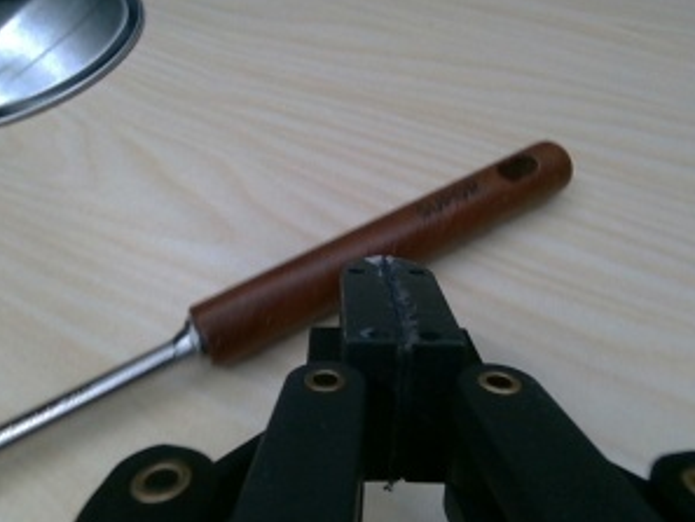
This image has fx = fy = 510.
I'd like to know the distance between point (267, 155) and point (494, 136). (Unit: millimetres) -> 83 millimetres.
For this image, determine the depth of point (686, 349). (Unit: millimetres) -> 137 millimetres.
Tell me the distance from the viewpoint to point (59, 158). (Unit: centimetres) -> 18.1 centimetres.
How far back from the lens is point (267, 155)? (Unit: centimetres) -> 18.2 centimetres.
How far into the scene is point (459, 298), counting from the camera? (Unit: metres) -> 0.146 metres.
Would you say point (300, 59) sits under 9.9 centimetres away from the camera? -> No.
